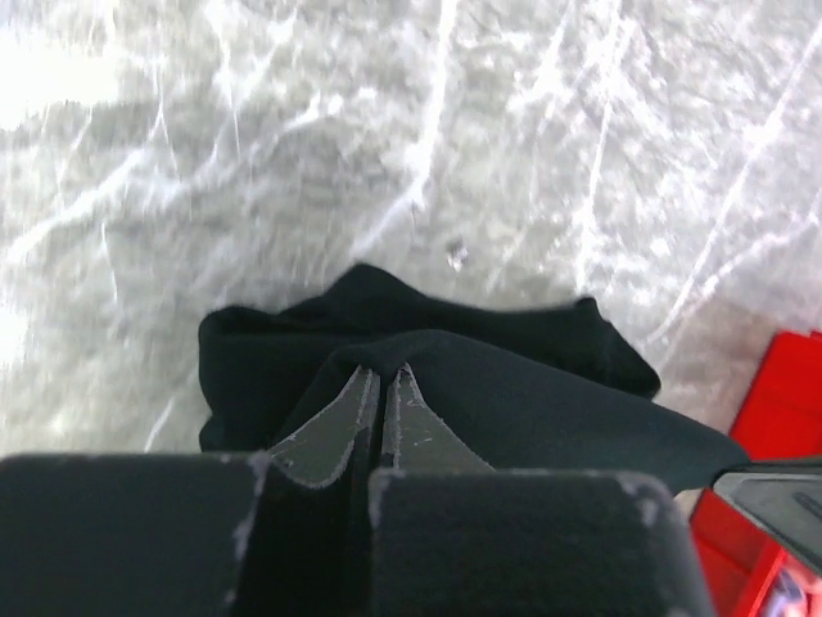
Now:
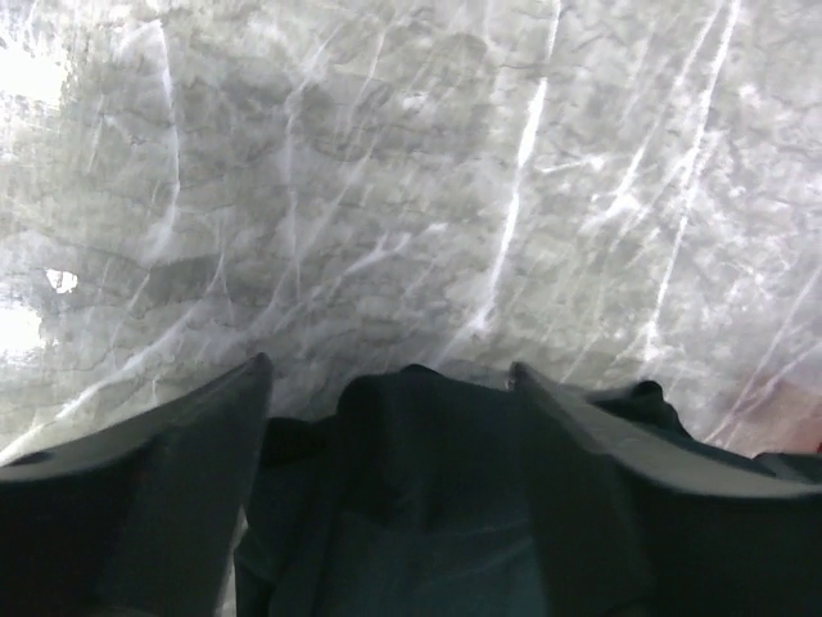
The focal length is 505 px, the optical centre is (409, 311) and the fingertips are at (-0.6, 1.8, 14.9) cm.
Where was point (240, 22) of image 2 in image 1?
out of view
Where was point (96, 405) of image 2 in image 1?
[47, 248]
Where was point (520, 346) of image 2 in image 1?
[459, 221]
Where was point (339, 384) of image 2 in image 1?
[285, 245]
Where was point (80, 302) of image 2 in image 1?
[25, 140]
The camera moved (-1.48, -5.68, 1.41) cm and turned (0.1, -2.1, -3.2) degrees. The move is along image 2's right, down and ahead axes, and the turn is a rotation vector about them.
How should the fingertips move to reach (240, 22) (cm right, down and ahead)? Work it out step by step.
In image 1: out of view, so can't triangulate
Depth ≈ 13.9 cm
Right of the camera ≈ -4.7 cm
Down from the camera ≈ -8.1 cm
From the fingertips = (right, down, depth) - fingertips = (-4.7, -8.1, 13.9) - (-0.6, 1.8, 14.9) = (-4.1, -9.9, -1.0) cm
Would the fingertips close on that exact spot? no
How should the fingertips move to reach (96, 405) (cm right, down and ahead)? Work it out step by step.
In image 1: (47, 248)
Lens distortion: small
With the camera's turn undone = (47, 248) rotated by (-0.1, 2.1, 3.2) degrees = (78, 231)
Disparity in y = 231 - 405 = -174 px
Pixels from centre = 231 - 311 = -80 px
Depth = (focal length × move down - pixels from centre × move ahead) / disparity = (505 × (-5.68) - (-80) × 1.41) / (-174) = (-2868.4 - (-112.8)) / (-174) = -2755.6 / (-174) = 15.8 cm
Right of the camera = (x - centre x) × depth / focal length = (96 - 409) × 15.8 / 505 = -9.8 cm
Down from the camera = (y - centre y) × depth / focal length = (405 - 311) × 15.8 / 505 = 2.9 cm
From the fingertips = (right, down, depth) - fingertips = (-9.8, 2.9, 15.8) - (-0.6, 1.8, 14.9) = (-9.2, 1.1, 0.9) cm
Would the fingertips close on that exact spot? no
